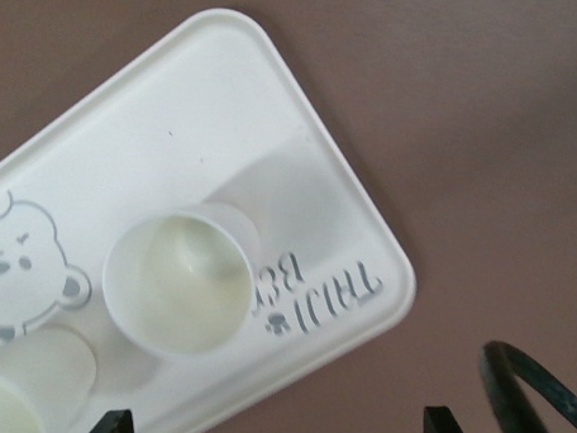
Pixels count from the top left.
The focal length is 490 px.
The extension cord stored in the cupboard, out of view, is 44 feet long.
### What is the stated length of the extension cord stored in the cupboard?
44 feet.

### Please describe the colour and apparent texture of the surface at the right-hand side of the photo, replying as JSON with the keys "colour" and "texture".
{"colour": "brown", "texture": "smooth"}

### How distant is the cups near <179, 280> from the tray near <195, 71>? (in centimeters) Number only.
13

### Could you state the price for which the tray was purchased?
The photo cannot show that.

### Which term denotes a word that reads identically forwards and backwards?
A palindrome.

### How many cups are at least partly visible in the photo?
Two cups.

